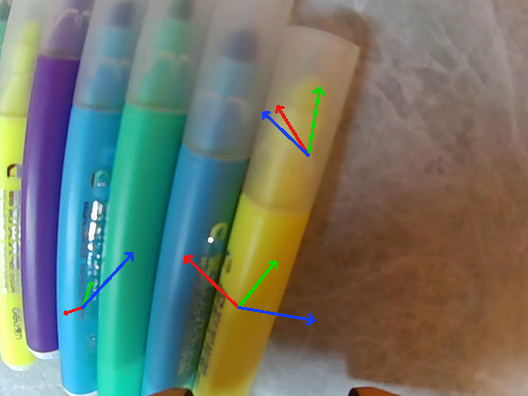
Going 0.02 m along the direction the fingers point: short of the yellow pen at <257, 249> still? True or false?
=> False.
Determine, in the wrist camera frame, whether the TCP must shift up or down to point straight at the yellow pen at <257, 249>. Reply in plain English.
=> Up.
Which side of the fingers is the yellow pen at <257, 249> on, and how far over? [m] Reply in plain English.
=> It comes to 0.003 m to the left.
